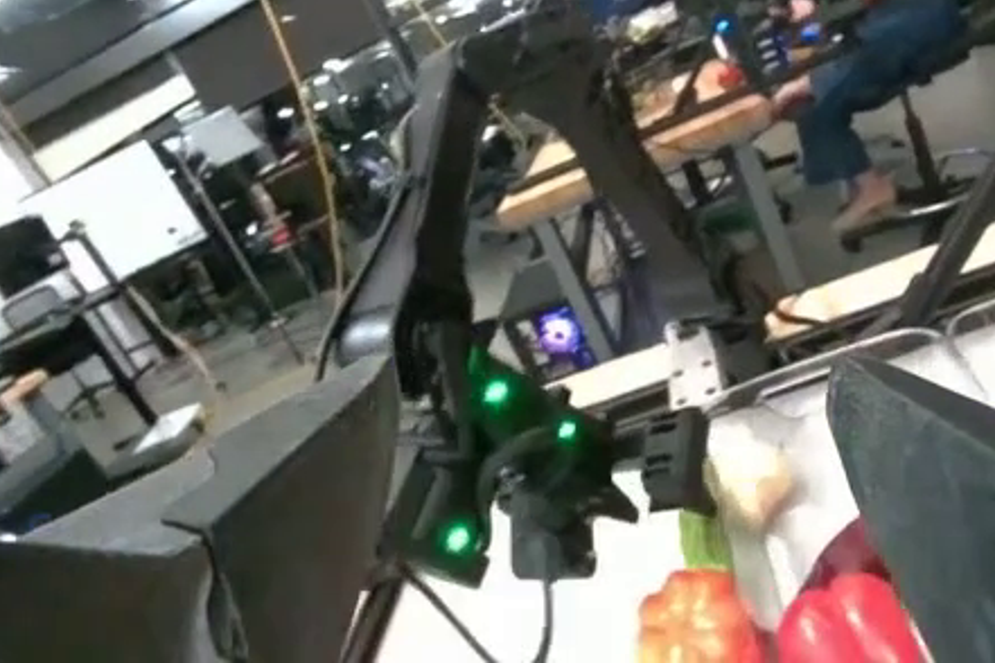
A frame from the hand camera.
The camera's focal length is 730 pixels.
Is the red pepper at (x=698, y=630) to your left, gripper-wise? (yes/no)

No.

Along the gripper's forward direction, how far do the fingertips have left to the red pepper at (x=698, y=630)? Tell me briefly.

211 mm ahead.

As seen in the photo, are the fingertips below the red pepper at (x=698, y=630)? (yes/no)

No.

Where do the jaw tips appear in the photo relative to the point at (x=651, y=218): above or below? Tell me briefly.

The jaw tips appear below the point at (x=651, y=218) in the photo.

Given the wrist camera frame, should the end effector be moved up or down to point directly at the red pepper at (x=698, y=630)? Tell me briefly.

Down, in the camera frame.

